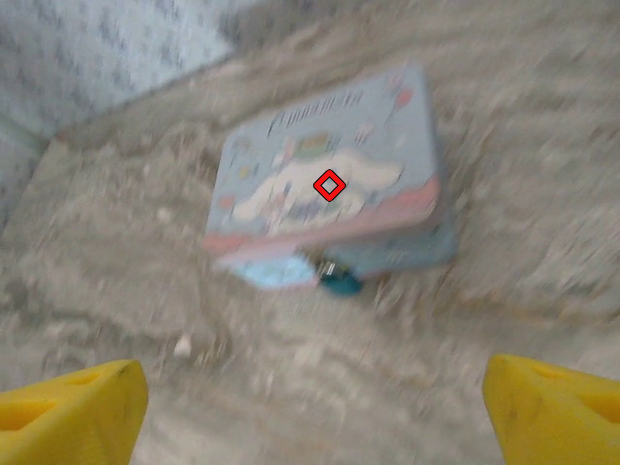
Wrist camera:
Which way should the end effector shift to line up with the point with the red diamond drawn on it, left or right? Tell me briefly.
That's right.
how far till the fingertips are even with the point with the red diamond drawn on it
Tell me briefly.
17.2 cm forward.
